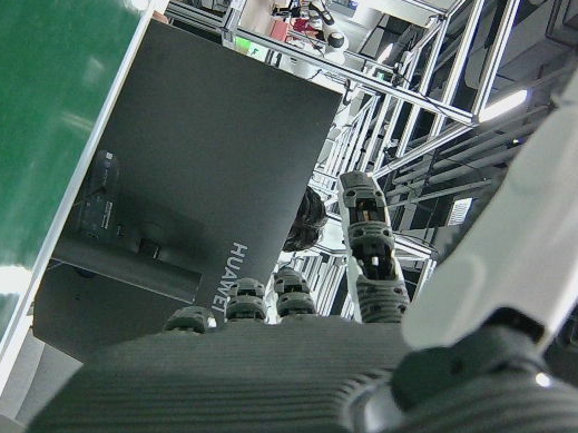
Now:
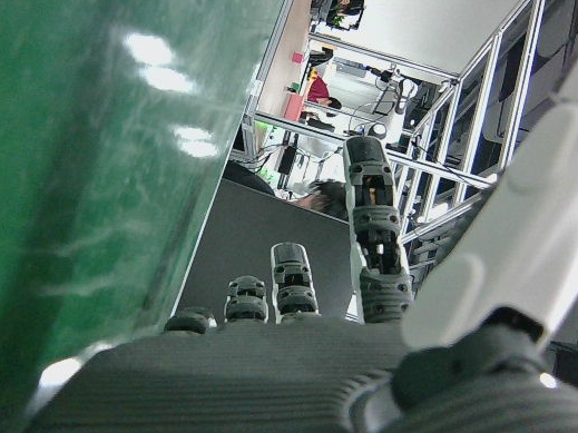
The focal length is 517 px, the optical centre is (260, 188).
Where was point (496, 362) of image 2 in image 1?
on the gripper
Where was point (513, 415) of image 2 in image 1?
on the gripper
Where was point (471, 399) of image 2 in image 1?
on the gripper
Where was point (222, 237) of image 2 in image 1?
[191, 93]
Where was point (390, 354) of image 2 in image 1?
on the gripper
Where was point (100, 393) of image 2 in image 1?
on the gripper
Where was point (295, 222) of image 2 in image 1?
[267, 78]
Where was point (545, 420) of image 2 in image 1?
on the gripper
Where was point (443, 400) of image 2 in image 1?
on the gripper
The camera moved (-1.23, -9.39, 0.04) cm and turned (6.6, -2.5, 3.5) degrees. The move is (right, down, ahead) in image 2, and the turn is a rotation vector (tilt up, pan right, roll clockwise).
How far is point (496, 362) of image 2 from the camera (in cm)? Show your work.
Match in image 1: it moves with the camera, so can't triangulate
Depth: about 6.5 cm
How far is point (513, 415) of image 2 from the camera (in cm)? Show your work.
Match in image 1: it moves with the camera, so can't triangulate
Depth: about 5.9 cm
